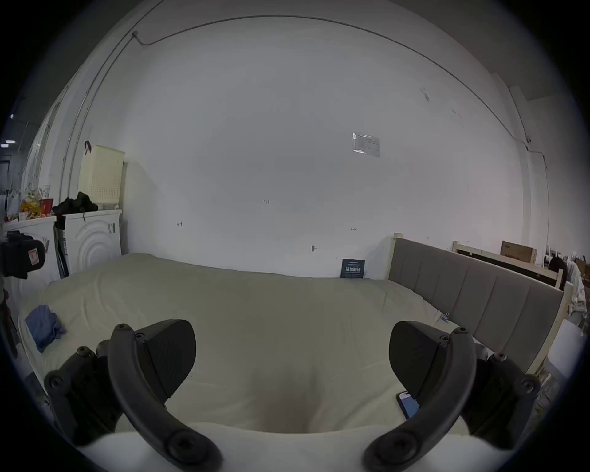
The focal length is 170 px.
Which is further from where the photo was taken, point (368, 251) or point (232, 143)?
point (368, 251)

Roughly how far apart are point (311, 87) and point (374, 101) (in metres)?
0.523

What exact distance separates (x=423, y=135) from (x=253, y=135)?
4.722 feet

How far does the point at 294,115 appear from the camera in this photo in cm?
104.0

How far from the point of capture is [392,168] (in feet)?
3.703

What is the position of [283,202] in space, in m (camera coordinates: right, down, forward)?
(-0.079, -0.222, 1.119)

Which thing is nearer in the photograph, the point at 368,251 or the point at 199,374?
the point at 199,374

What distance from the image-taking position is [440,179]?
3.790 feet

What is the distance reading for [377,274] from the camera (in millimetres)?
1219

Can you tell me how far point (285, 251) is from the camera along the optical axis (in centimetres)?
115.8

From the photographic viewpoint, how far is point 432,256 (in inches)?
28.57

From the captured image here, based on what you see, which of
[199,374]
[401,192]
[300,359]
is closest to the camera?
[199,374]

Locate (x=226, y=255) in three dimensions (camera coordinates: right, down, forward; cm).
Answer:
(-47.4, 13.1, 113.8)

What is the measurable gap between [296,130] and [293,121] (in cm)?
7.9

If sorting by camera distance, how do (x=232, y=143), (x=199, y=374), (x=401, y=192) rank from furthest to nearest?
(x=401, y=192) > (x=232, y=143) > (x=199, y=374)

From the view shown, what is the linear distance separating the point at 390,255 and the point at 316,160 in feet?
2.828

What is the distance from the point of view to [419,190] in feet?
3.807

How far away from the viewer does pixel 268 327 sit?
54.5cm

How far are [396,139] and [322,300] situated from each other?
1.308m

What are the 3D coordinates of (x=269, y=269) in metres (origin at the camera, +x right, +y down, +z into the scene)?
(-0.176, 0.221, 1.164)

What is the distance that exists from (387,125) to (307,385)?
5.290 ft

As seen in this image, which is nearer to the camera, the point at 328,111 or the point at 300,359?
the point at 300,359

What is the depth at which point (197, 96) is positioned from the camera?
3.129ft
